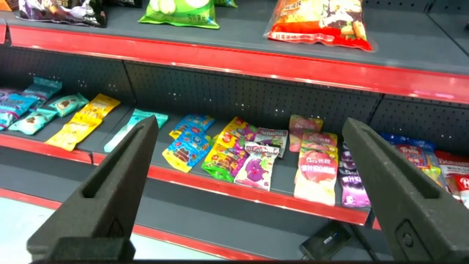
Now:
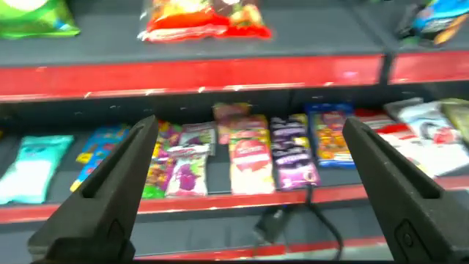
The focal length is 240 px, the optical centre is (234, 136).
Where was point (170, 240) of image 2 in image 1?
[218, 231]
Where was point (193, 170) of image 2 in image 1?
[262, 165]
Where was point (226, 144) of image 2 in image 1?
[296, 152]
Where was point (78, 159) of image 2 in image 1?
[171, 134]
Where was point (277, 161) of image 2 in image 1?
[342, 178]
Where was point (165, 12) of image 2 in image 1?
[287, 20]
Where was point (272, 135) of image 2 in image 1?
[341, 154]
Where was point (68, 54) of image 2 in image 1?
[212, 39]
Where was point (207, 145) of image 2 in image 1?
[278, 148]
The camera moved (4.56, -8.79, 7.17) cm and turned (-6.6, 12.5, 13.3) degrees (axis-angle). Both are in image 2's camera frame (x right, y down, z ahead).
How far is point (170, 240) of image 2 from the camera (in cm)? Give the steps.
In image 1: (218, 231)
Lens distortion: small
Without the rotation = (218, 231) rotated by (6.6, -12.5, -13.3) degrees = (185, 210)
Parallax in y = 210 − 240 = -30 px
Pixels from centre = 210 − 136 = 74 px
Depth = (focal length × move down − pixels from centre × move ahead) / parallax = (240 × (-8.79) − 74 × 7.17) / (-30) = (-2109.6 − 530.58) / (-30) = -2640.18 / (-30) = 88.0 cm
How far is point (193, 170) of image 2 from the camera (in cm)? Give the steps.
In image 1: (262, 165)
Lens distortion: small
Without the rotation = (262, 165) rotated by (6.6, -12.5, -13.3) degrees = (213, 136)
Parallax in y = 136 − 170 = -34 px
Pixels from centre = 136 − 136 = 0 px
Depth = (focal length × move down − pixels from centre × move ahead) / parallax = (240 × (-8.79) − 0 × 7.17) / (-34) = (-2109.6 − 0) / (-34) = -2109.6 / (-34) = 62.0 cm
